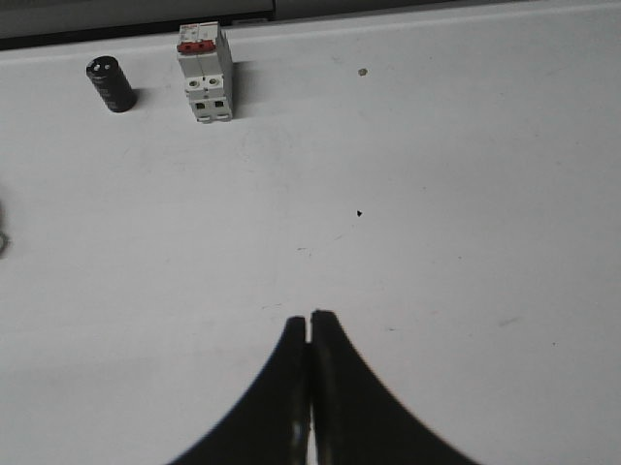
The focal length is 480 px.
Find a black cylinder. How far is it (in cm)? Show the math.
Pixel: (104, 72)
Endpoints: (99, 92), (124, 76)
Apparent size = √((124 - 99)² + (92 - 76)²) = 30 px
True size ≈ 2.8 cm
Distance = focal length · true size / apparent size = 480 · 2.8 / 30 = 44.8 cm
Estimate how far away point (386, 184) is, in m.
0.408
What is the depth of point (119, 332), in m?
0.358
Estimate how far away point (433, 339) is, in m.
0.337
